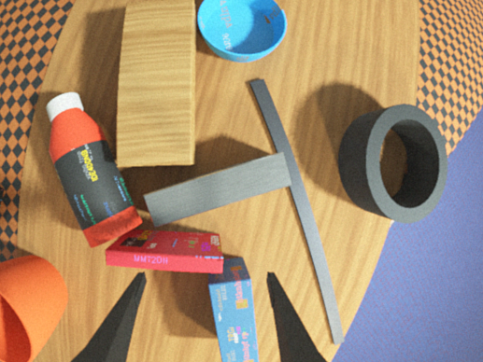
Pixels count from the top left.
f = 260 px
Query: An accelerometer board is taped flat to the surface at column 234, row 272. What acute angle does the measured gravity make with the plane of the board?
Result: approximately 0°
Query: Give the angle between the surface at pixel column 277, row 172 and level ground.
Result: approximately 0°
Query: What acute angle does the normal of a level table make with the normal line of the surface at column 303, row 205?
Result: approximately 1°
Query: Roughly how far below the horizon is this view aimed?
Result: approximately 82°
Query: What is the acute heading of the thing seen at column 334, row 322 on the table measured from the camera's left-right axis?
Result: approximately 69°
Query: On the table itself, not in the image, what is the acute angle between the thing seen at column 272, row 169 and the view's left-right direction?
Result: approximately 17°
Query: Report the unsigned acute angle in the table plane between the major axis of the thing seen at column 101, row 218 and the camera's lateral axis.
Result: approximately 67°
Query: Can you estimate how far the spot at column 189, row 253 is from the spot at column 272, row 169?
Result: approximately 8.2 centimetres
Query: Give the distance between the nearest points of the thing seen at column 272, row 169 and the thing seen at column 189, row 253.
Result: approximately 1.2 centimetres
